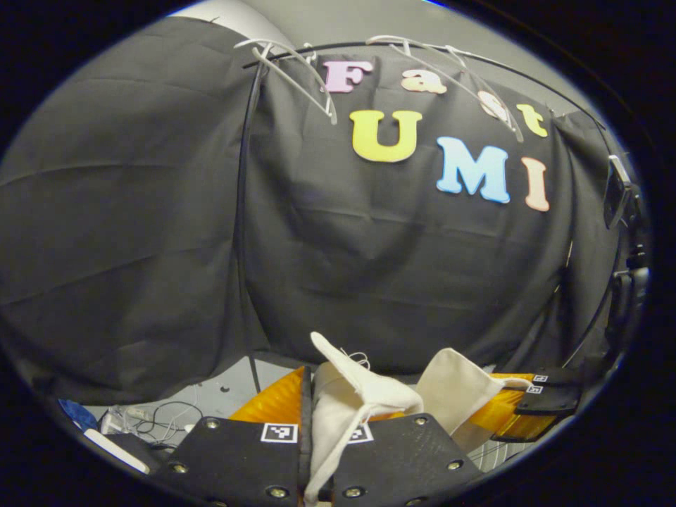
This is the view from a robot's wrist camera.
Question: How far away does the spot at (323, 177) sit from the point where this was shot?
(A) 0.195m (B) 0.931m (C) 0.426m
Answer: (B) 0.931m

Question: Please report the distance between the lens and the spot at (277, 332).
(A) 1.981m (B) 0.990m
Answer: (B) 0.990m

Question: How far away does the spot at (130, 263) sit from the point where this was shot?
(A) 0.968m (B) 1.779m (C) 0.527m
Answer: (C) 0.527m

